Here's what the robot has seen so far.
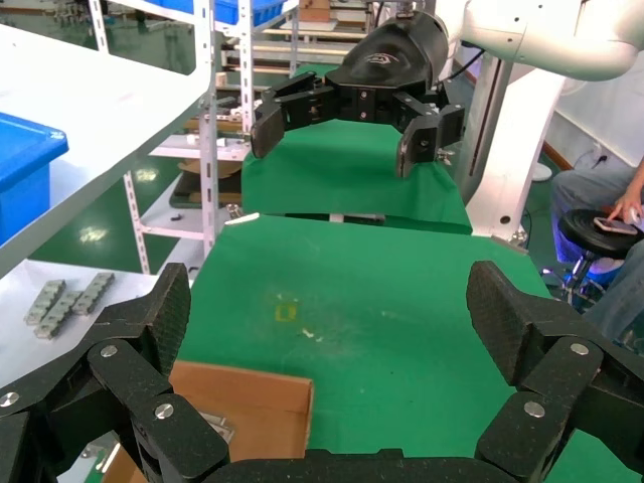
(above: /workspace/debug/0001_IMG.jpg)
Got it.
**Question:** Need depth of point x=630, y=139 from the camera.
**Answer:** Its depth is about 2.751 m.

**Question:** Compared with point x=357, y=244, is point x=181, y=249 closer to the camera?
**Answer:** No.

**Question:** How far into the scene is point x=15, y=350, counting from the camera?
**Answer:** It's 0.708 m away.

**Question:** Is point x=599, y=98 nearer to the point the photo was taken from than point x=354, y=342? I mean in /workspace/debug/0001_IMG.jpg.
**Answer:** No.

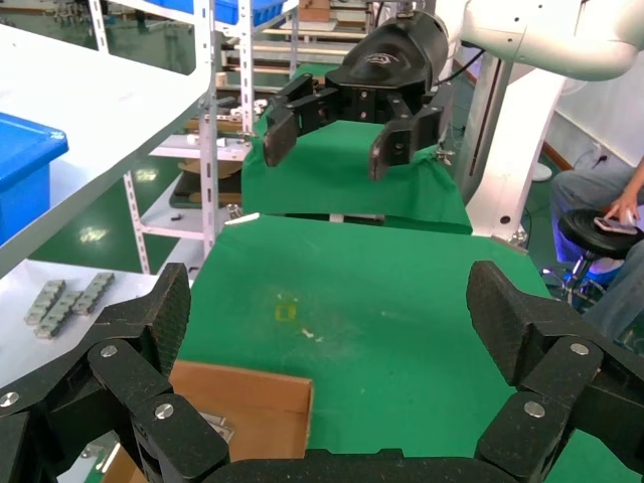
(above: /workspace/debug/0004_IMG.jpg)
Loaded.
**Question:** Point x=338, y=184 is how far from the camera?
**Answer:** 1.404 m from the camera.

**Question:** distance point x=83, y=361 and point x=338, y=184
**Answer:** The distance is about 1.324 m.

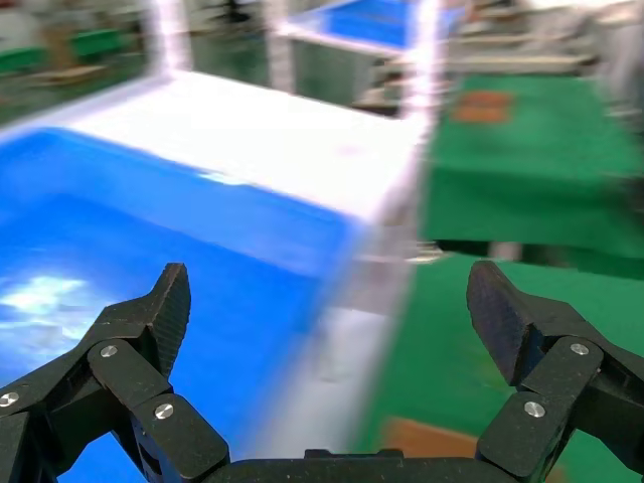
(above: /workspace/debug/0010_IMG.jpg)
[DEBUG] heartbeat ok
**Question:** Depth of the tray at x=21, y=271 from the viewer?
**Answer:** The tray at x=21, y=271 sits about 0.351 m away.

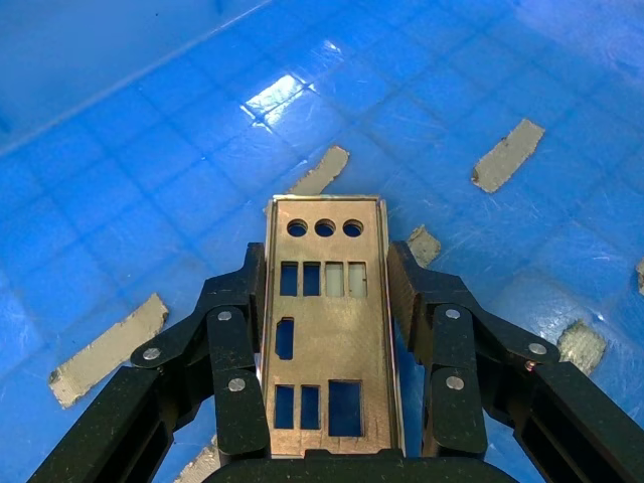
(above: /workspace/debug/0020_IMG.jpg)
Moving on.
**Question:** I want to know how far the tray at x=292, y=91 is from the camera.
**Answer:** Roughly 0.216 m.

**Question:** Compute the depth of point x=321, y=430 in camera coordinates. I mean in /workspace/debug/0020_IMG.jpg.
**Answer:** It's about 0.141 m away.

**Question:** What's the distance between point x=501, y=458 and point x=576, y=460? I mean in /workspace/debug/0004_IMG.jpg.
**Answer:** That's roughly 0.549 m.

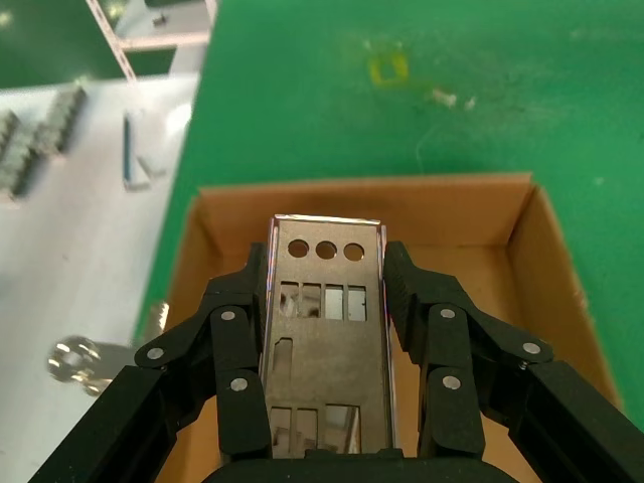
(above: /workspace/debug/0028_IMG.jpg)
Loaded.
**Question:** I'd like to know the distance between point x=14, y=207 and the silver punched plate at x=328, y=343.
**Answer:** Roughly 0.478 m.

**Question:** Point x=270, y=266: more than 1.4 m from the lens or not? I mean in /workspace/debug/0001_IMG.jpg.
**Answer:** No.

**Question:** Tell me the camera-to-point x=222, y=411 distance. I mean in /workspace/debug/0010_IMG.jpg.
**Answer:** About 0.277 m.

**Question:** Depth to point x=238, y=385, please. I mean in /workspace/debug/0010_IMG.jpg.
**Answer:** Approximately 0.293 m.

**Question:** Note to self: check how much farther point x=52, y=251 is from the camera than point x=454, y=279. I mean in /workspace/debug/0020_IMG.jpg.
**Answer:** Just about 0.035 m.

